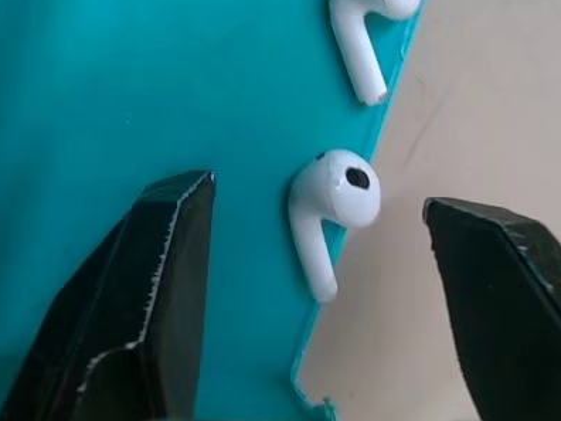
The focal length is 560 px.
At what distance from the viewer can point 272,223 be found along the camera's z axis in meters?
0.11

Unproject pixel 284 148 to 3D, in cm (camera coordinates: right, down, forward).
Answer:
(0.1, -1.2, 10.8)

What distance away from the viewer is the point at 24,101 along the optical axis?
0.09m

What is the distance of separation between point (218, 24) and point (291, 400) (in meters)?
0.07

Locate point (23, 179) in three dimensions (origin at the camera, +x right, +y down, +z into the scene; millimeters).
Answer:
(-41, -5, 88)

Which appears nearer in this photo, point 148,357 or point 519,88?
point 148,357

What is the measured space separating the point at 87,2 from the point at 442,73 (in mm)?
76

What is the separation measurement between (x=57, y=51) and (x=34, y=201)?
2.4cm

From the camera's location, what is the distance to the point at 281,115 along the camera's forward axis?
0.11 meters

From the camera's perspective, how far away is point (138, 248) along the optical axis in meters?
0.07

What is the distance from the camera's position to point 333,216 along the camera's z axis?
10.2cm

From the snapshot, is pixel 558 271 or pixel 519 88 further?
pixel 519 88

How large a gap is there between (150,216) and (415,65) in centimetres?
7.1

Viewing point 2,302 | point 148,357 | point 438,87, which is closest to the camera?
point 148,357

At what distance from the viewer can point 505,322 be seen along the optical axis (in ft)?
0.25

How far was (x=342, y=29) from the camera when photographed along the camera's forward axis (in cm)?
10.4

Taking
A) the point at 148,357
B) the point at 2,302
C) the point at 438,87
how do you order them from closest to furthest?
the point at 148,357, the point at 2,302, the point at 438,87

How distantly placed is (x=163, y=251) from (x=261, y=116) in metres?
0.04

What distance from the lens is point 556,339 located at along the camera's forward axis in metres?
0.07

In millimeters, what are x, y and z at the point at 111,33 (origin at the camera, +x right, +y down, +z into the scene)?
(-28, -30, 92)

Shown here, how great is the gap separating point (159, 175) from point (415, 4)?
57 millimetres

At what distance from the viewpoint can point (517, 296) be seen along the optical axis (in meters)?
0.07

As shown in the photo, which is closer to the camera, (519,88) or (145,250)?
(145,250)
